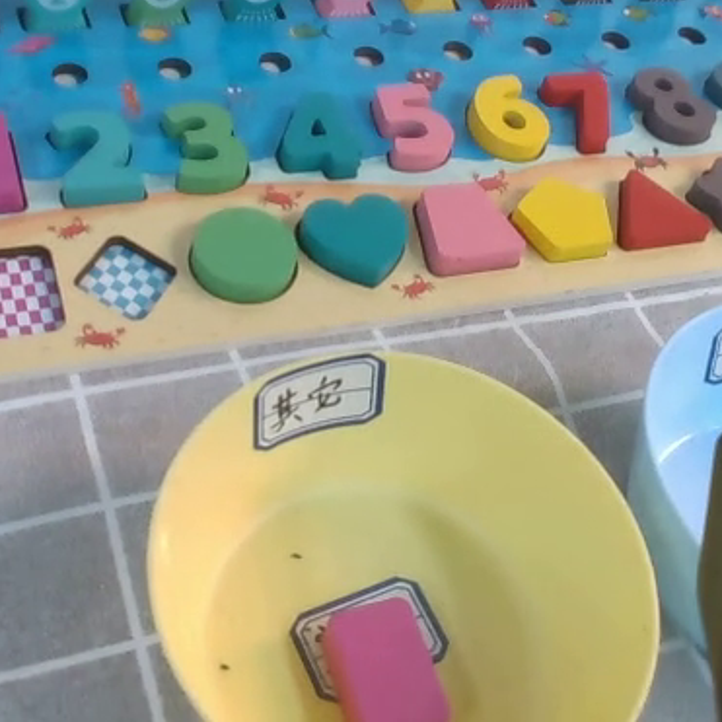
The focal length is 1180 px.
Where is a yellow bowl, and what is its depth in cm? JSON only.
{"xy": [201, 512], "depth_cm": 29.3}
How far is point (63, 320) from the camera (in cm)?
35.3
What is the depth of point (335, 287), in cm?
37.9
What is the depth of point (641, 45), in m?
0.506
